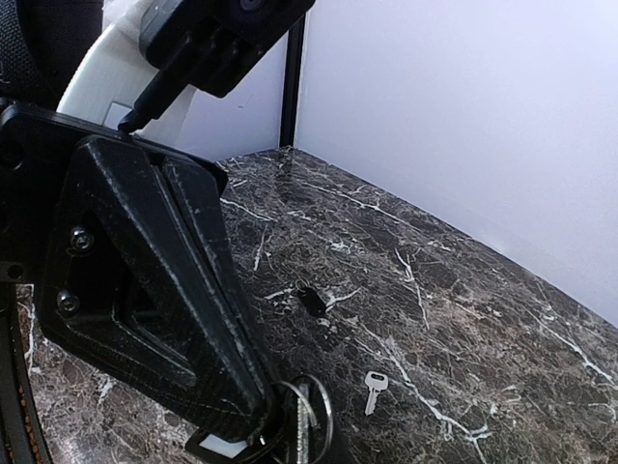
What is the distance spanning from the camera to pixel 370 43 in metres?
0.637

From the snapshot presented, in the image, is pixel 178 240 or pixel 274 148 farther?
pixel 274 148

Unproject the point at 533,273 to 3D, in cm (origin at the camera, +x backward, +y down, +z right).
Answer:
(-52.3, 7.8, 44.9)

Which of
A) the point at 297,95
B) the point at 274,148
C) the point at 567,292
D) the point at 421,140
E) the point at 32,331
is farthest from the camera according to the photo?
the point at 274,148

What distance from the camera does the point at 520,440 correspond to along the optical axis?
245 millimetres

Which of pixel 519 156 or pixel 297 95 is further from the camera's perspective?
pixel 297 95

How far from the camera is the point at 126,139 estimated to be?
87mm

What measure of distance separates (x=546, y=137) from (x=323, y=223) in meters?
0.425

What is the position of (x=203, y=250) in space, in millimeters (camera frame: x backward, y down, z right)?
(-79, 4, -24)

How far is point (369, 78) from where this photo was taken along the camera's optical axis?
67.4 cm

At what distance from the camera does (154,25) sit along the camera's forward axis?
7.3 centimetres

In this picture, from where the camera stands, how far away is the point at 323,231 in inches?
21.28

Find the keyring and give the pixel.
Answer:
(313, 418)

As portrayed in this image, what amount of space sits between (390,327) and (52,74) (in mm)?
396

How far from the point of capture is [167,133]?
0.389 feet

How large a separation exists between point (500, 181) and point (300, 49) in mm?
590

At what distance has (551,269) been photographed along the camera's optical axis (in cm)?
49.3

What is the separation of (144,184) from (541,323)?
0.530 m
